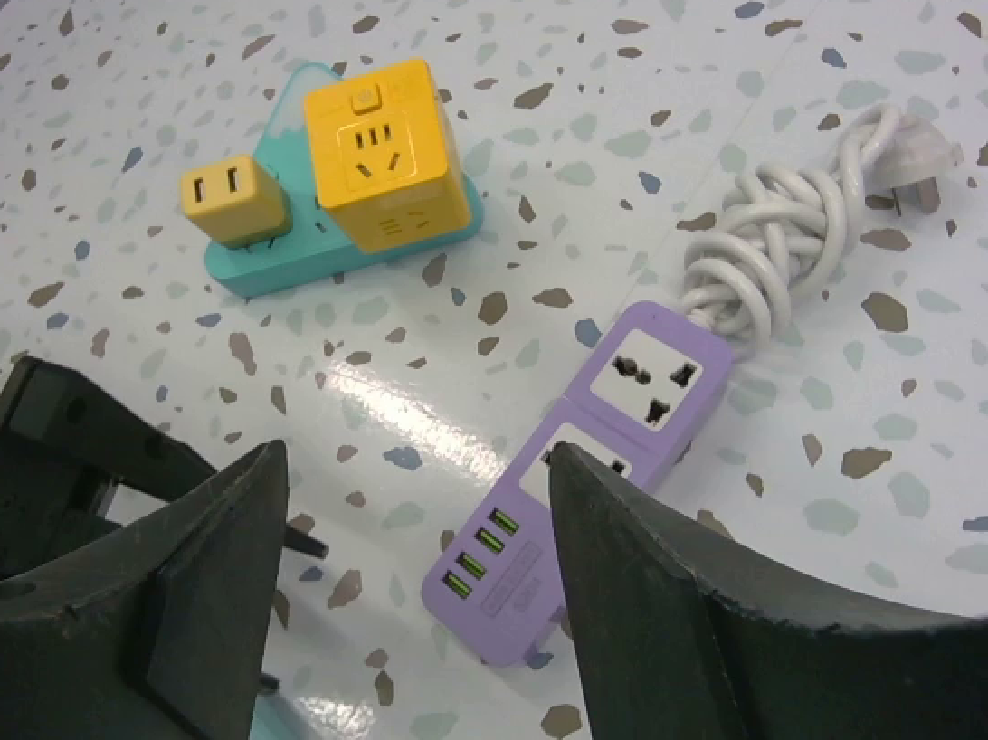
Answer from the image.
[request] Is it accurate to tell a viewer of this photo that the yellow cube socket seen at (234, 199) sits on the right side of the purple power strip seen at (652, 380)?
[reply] no
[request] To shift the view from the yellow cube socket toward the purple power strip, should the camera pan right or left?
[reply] right
